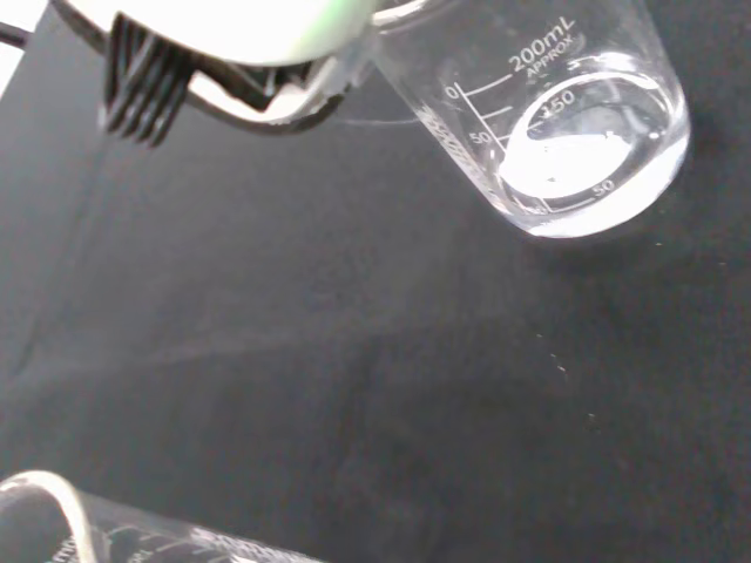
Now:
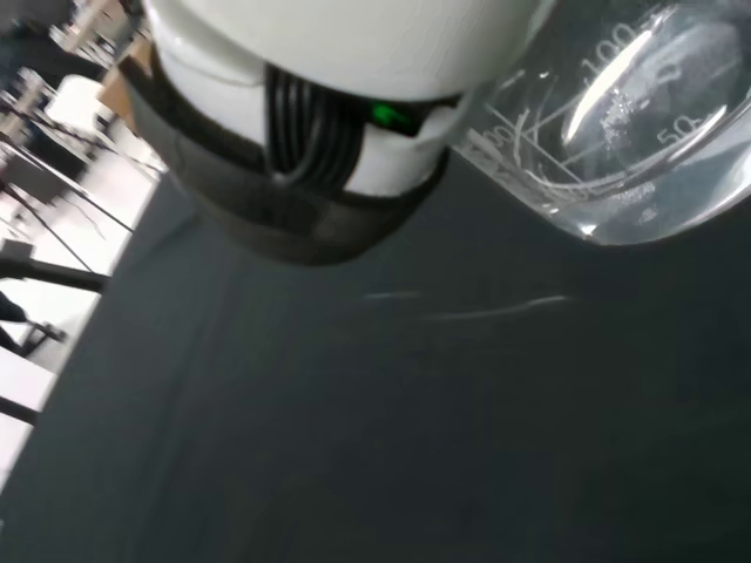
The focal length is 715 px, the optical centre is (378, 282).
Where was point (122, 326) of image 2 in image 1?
[50, 89]
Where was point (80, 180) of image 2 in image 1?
out of view
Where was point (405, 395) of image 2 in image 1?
[308, 187]
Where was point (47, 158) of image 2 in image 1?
out of view
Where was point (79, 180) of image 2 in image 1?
out of view
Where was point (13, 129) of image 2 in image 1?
out of view
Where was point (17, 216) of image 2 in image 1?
out of view
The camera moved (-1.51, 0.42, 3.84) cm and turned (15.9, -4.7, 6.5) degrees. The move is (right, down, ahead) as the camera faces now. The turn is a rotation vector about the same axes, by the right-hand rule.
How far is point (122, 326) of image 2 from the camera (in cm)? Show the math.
In image 1: (50, 89)
Lens distortion: small
With the camera's turn undone = (50, 89) rotated by (-15.9, 4.7, -6.5) degrees = (119, 327)
Disparity in x = 119 - 122 = -3 px, too small to triangulate
Estimated depth ≈ 56.9 cm
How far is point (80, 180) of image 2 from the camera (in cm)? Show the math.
In image 1: out of view, so can't triangulate
Estimated depth ≈ 452.5 cm
